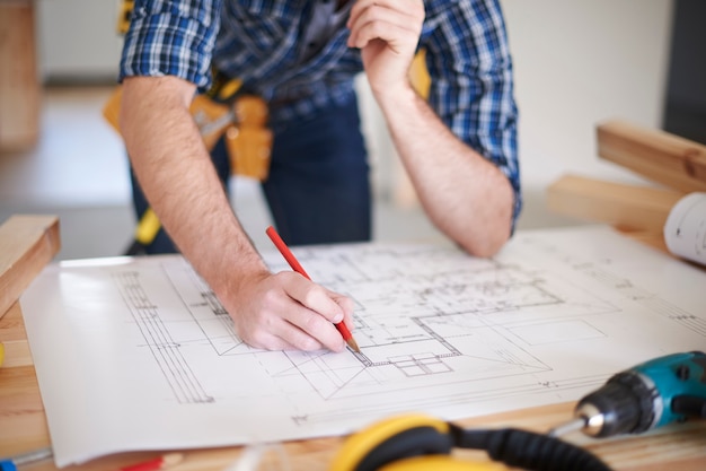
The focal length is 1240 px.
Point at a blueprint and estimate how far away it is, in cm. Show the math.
Location: (405, 339)
Edge pixels: (38, 373), (704, 305)
Apparent span = sqrt((704 - 38)**2 + (373 - 305)**2) = 669 px
Physical span ~ 61.9 cm
Depth = focal length * physical span / apparent span = 1240 * 61.9 / 669 = 114.7 cm
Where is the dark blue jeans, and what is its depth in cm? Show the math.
Location: (306, 182)
Edge pixels: (139, 216), (367, 164)
Apparent span = sqrt((367 - 139)**2 + (216 - 164)**2) = 234 px
Physical span ~ 34.3 cm
Depth = focal length * physical span / apparent span = 1240 * 34.3 / 234 = 181.8 cm
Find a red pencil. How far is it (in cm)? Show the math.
Location: (306, 275)
Edge pixels: (267, 227), (359, 352)
Apparent span = sqrt((359 - 267)**2 + (352 - 227)**2) = 155 px
Physical span ~ 14.7 cm
Depth = focal length * physical span / apparent span = 1240 * 14.7 / 155 = 117.6 cm
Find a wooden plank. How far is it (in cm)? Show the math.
Location: (612, 202)
Edge pixels: (547, 193), (670, 210)
Apparent span = sqrt((670 - 547)**2 + (210 - 193)**2) = 124 px
Physical span ~ 15.5 cm
Depth = focal length * physical span / apparent span = 1240 * 15.5 / 124 = 155.0 cm
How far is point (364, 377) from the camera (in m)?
1.066
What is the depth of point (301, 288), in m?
1.114
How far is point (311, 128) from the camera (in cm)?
180.1
